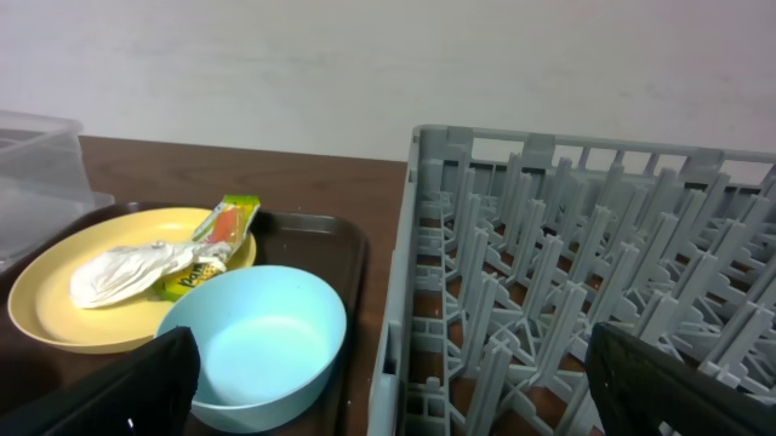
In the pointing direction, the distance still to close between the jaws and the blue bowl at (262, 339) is 0.153 m.
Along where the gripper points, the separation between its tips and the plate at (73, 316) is 0.170 m.
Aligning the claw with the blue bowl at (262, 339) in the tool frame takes 0.091 m to the left and 0.132 m down.
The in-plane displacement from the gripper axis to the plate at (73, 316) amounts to 0.243 m to the left and 0.126 m down.
